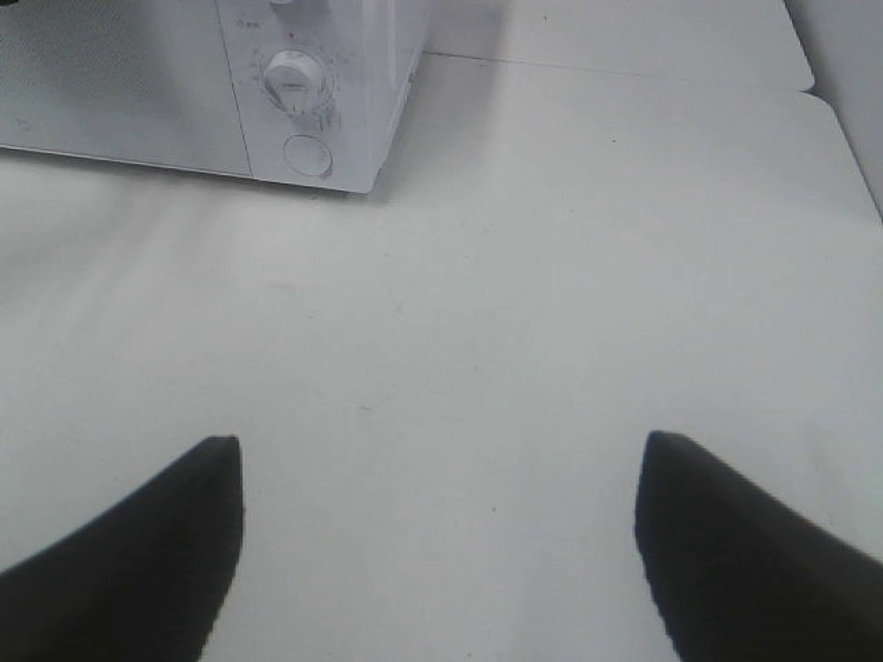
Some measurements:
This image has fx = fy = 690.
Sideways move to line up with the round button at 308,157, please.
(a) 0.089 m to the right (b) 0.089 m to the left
(b) 0.089 m to the left
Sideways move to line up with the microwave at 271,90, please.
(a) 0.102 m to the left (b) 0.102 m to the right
(a) 0.102 m to the left
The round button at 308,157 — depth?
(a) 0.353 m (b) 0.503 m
(b) 0.503 m
